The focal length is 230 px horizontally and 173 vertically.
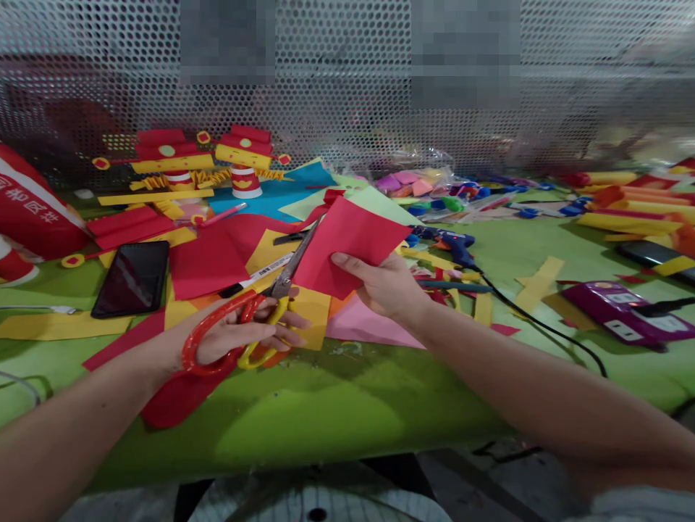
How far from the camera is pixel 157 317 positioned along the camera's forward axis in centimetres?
22.6

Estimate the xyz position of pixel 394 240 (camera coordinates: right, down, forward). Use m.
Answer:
(0.042, -0.026, 0.250)

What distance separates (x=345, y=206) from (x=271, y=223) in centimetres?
23.3

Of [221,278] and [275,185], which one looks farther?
[275,185]

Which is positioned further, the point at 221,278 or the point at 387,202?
the point at 387,202

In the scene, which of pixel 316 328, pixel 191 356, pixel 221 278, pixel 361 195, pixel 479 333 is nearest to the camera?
pixel 191 356

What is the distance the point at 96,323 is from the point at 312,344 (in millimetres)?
259

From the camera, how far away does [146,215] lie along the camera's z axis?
0.319m

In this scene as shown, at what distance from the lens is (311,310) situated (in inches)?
11.09

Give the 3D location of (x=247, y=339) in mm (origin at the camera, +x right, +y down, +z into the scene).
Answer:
(-76, 81, 160)

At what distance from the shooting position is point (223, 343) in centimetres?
14.9

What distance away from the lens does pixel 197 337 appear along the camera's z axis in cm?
13.7

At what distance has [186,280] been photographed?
0.273 meters

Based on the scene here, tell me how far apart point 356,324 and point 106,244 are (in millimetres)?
410

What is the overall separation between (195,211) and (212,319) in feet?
1.350

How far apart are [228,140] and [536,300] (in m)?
0.605

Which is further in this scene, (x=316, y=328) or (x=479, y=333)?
(x=316, y=328)

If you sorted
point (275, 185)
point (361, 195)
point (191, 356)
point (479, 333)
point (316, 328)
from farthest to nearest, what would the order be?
point (275, 185)
point (361, 195)
point (316, 328)
point (479, 333)
point (191, 356)

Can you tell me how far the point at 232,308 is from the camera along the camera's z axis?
153mm

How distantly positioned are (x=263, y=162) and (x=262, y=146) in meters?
0.037

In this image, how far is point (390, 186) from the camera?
59.2 cm

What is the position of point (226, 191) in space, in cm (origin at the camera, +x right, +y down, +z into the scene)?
(-28.1, -22.0, 48.6)

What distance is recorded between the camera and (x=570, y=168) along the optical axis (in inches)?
33.81
